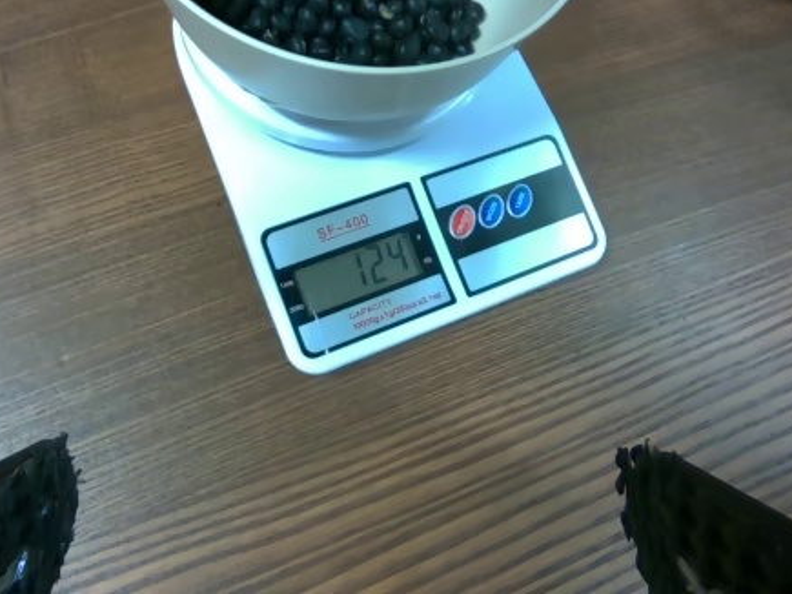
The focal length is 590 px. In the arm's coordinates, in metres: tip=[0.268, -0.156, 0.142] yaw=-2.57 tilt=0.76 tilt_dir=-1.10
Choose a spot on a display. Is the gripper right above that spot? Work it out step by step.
Display: pixel (372, 270)
Where the gripper would land: (325, 460)
Error right in the picture ≈ 0.016 m
Error up in the picture ≈ 0.075 m
Picture right, in the arm's axes = (cos(yaw), sin(yaw)) = (cos(-2.57), sin(-2.57)) = (-0.841, -0.541)
Picture up, in the arm's axes = (-sin(yaw), cos(yaw)) = (0.541, -0.841)
Move = error right × picture right + error up × picture up = 0.016 × (-0.841, -0.541) + 0.075 × (0.541, -0.841) = (0.027, -0.072) m
New position = tip + move = (0.268, -0.156) + (0.027, -0.072) = (0.295, -0.228) m
Distance to move = √(0.027² + (-0.072)²) = 0.077 m
Lined up (within 0.02 m)? 0.077 ≥ 0.02, so no
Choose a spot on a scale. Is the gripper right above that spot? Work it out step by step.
Scale: pixel (527, 212)
Where the gripper would land: (325, 460)
Error right in the picture ≈ 0.085 m
Error up in the picture ≈ 0.105 m
Picture right, in the arm's axes = (cos(yaw), sin(yaw)) = (cos(-2.57), sin(-2.57)) = (-0.841, -0.541)
Picture up, in the arm's axes = (-sin(yaw), cos(yaw)) = (0.541, -0.841)
Move = error right × picture right + error up × picture up = 0.085 × (-0.841, -0.541) + 0.105 × (0.541, -0.841) = (-0.015, -0.134) m
New position = tip + move = (0.268, -0.156) + (-0.015, -0.134) = (0.253, -0.290) m
Distance to move = √((-0.015)² + (-0.134)²) = 0.135 m
Lined up (within 0.02 m)? 0.135 ≥ 0.02, so no
